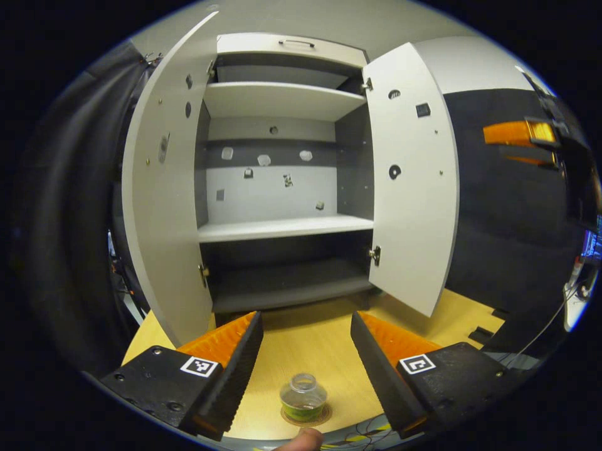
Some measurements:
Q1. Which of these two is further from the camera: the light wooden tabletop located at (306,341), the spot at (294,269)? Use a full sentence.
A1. Looking at the light wooden tabletop located at (306,341) and the spot at (294,269), the one further back is the spot at (294,269).

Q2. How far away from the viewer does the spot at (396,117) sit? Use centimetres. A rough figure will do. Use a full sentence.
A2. The camera is separated from the spot at (396,117) by 37 centimetres.

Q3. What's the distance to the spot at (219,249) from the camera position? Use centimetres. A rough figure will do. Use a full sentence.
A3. From the lens, the spot at (219,249) is about 64 centimetres away.

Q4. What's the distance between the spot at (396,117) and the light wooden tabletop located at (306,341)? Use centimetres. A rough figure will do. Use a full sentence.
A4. The vector from the spot at (396,117) to the light wooden tabletop located at (306,341) has a length of 69 centimetres.

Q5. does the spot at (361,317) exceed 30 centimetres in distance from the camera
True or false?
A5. false

